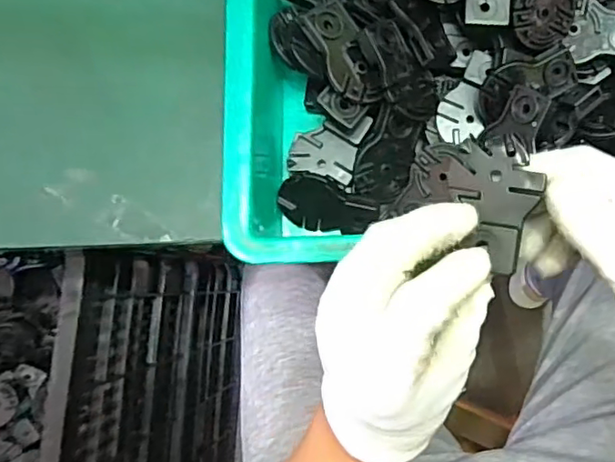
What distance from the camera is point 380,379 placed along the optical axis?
0.23 meters

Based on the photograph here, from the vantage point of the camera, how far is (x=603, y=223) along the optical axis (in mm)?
222

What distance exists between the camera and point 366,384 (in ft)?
0.79

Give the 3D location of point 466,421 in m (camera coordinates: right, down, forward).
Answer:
(0.297, 0.351, 1.030)

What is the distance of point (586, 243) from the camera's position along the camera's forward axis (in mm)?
221

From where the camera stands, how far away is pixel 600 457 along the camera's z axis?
0.47m

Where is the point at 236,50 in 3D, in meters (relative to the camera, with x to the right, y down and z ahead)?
(-0.033, -0.098, 0.331)

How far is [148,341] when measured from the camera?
0.74m

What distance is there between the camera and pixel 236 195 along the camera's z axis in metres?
0.33

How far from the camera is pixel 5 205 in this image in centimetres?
42.1

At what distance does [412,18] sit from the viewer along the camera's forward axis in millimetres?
349

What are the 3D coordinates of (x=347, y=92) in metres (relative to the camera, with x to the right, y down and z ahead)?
(0.027, -0.083, 0.347)

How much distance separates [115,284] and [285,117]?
309 mm

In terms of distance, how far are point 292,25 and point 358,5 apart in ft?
0.14
